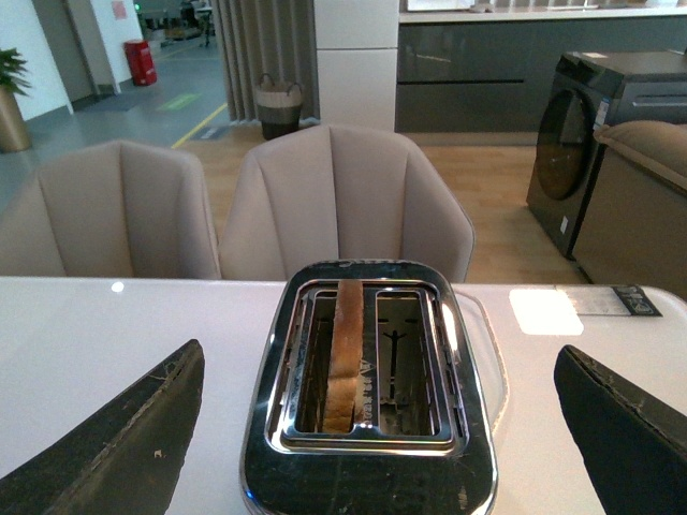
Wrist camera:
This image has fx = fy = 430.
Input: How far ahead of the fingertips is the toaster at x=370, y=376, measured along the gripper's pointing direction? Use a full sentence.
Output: The remaining forward travel before the fingers are even with the toaster at x=370, y=376 is 14.4 cm.
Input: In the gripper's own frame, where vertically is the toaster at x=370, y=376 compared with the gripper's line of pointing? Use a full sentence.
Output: Seen from the wrist camera, the toaster at x=370, y=376 sits off the gripper axis vertically, at 15.0 cm down.
